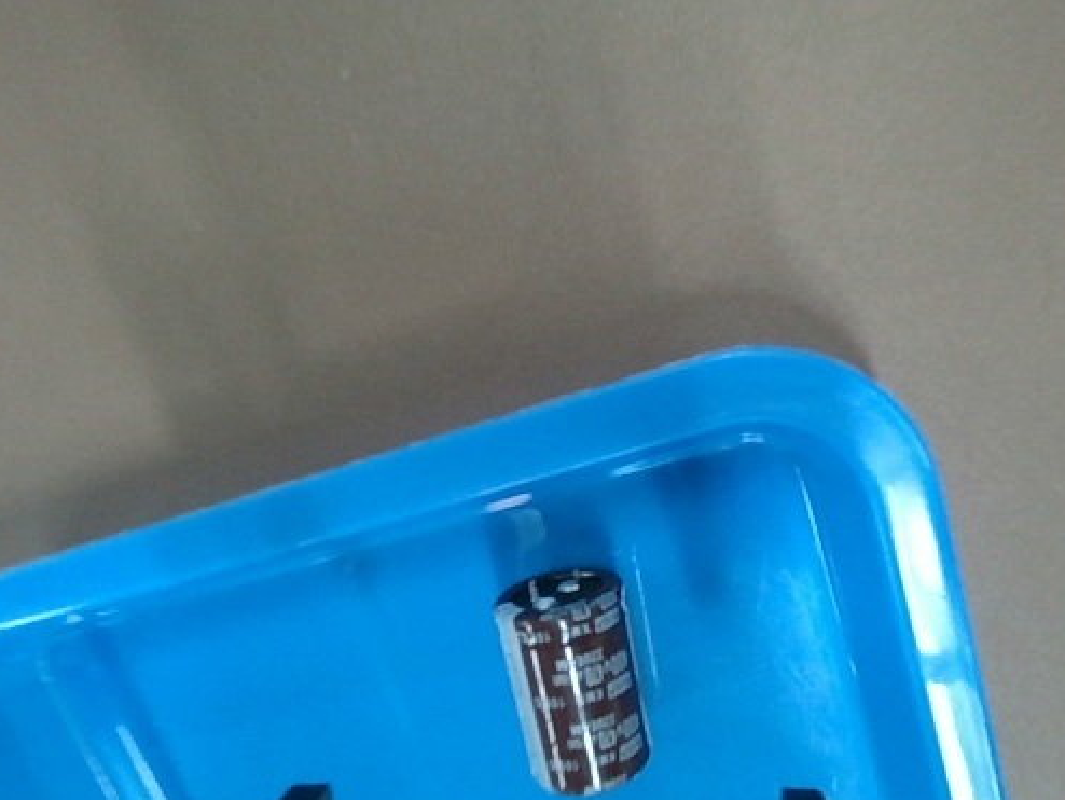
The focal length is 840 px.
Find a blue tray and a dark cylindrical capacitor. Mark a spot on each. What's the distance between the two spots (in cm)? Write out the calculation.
Blue tray: at (123, 697), depth ≈ 23.4 cm
Dark cylindrical capacitor: at (565, 635), depth ≈ 18.2 cm
Offset in the image plane ≈ 13.0 cm
Depth offset = 23.4 - 18.2 = 5.2 cm
Total distance = √(offset in the image plane² + depth offset²) = √(13.0² + 5.2²) = 14.0 cm
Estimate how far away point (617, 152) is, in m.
0.180
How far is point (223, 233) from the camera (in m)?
0.195
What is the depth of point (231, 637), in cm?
22.3
